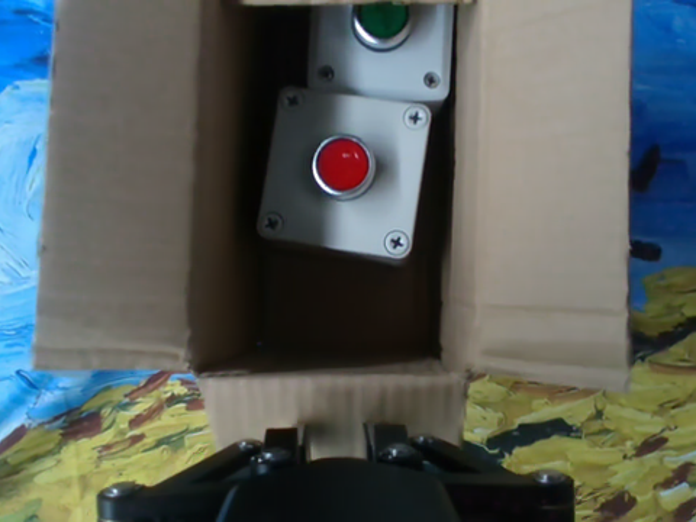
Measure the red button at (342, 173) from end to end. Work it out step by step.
True size ≈ 2.5 cm
Edges: (342, 138), (342, 195)
Apparent size = 195 − 138 = 57 px
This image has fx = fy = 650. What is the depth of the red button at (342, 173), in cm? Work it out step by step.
Depth = focal length × true size / apparent size = 650 × 2.5 / 57 = 28.5 cm
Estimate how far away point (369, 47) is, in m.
0.313
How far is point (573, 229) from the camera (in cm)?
22.5
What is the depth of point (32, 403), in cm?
39.3
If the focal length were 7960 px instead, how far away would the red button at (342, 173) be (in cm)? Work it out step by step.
Depth = focal length × true size / apparent size = 7960 × 2.5 / 57 = 349.1 cm
